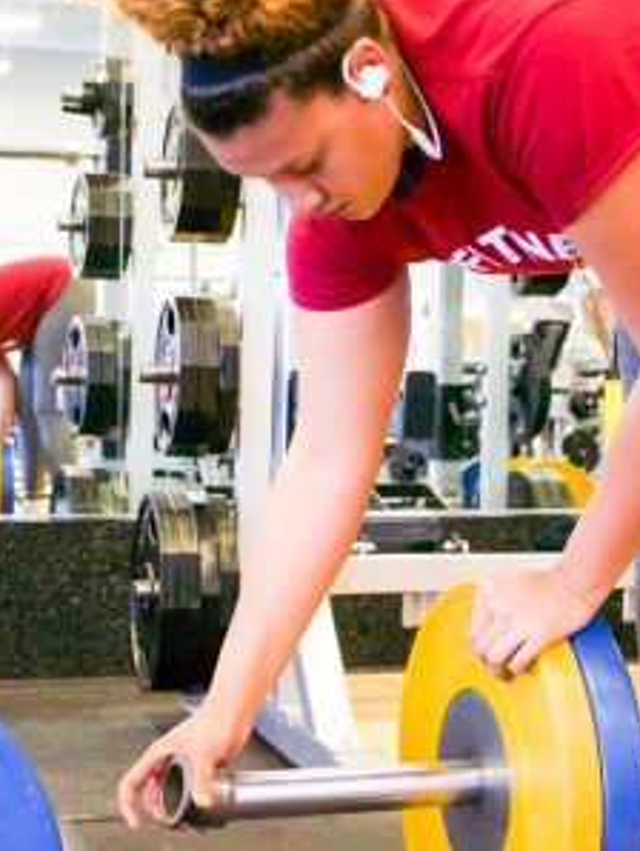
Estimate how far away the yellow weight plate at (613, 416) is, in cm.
302.1
